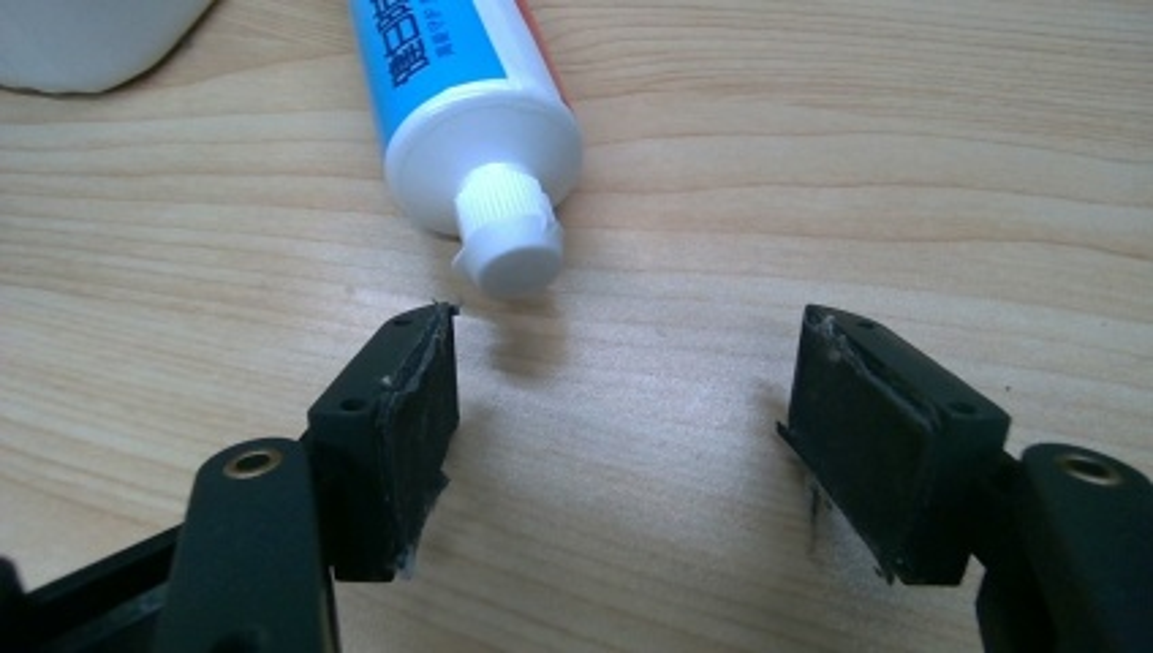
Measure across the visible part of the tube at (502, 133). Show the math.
True size ≈ 3.4 cm
Opposite edges: (383, 158), (575, 118)
Apparent size = √((575 − 383)² + (158 − 118)²) = 196 px
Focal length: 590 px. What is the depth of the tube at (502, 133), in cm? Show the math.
Depth = focal length × true size / apparent size = 590 × 3.4 / 196 = 10.2 cm
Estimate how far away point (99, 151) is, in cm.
14.5
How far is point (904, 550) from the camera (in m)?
0.067
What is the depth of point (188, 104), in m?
0.151
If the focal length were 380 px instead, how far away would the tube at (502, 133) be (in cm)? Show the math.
Depth = focal length × true size / apparent size = 380 × 3.4 / 196 = 6.6 cm
